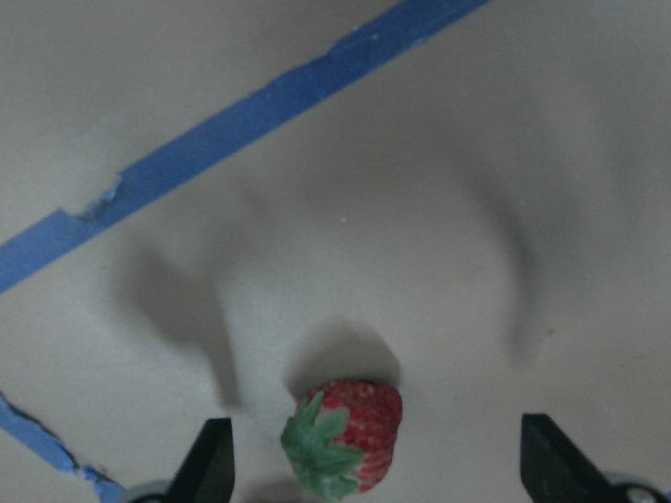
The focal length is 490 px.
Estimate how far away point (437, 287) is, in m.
0.145
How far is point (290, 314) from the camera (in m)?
0.140
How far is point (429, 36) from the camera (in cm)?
11.3
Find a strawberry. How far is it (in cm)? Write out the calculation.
Location: (339, 439)
Edge pixels: (286, 426), (392, 451)
Size in the image = √((392 - 286)² + (451 - 426)²) = 109 px
Real size ≈ 3.1 cm
Distance from the camera = focal length · real size / size in the image = 490 · 3.1 / 109 = 13.9 cm
